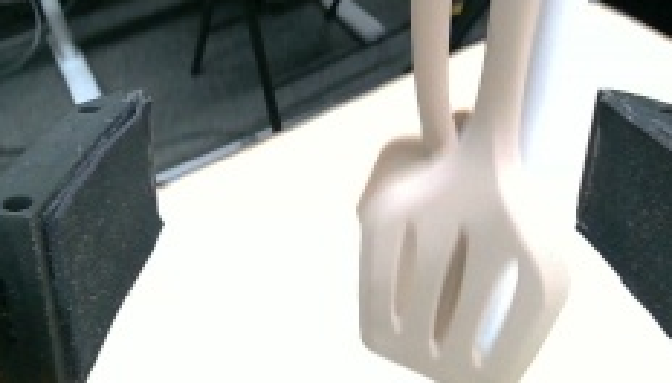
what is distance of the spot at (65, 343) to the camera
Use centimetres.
7.9

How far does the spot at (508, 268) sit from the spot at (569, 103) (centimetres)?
38.7

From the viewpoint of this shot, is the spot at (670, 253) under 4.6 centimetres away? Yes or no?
no

